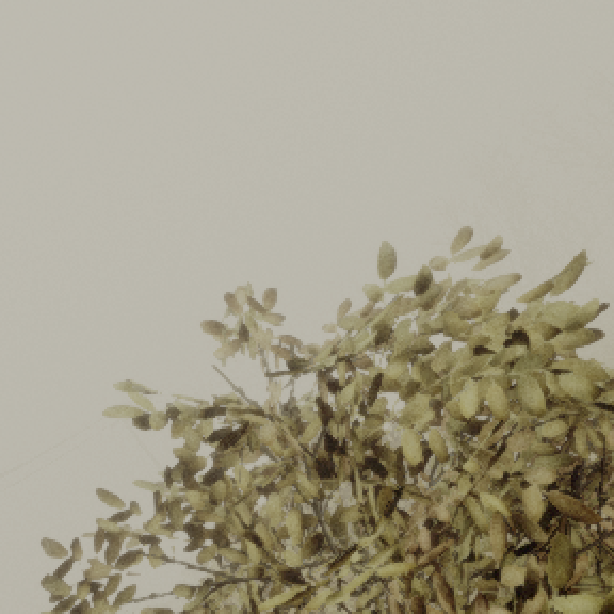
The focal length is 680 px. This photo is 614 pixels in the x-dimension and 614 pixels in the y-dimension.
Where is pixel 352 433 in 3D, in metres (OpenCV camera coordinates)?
(0.18, 0.51, 2.61)

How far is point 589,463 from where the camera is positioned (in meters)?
3.16

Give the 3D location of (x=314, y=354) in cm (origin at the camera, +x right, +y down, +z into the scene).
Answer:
(3, 24, 304)

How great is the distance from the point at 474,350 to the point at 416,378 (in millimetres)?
258

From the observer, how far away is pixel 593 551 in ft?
8.15

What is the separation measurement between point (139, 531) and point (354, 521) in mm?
1329

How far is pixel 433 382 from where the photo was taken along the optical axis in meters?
2.45

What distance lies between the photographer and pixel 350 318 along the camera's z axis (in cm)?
264

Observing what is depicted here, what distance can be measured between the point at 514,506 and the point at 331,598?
4.36 feet

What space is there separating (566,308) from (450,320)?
0.43 metres

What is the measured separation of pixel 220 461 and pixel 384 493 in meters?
1.05

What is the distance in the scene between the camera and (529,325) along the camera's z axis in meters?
2.25

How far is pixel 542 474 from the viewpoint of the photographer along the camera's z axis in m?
2.03

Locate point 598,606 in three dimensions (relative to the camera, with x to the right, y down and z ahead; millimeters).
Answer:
(793, 820, 1732)

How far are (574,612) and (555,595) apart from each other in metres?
0.07

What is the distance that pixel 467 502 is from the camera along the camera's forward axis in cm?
213

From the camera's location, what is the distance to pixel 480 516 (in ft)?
6.82

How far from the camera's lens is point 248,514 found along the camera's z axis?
303 centimetres
